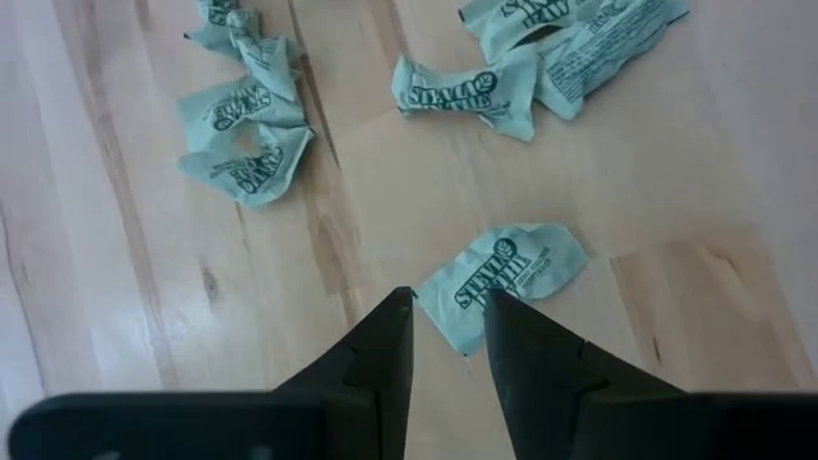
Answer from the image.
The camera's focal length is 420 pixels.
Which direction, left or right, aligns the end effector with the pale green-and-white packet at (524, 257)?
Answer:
Right.
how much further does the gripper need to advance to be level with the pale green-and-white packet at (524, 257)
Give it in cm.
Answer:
3.6cm.
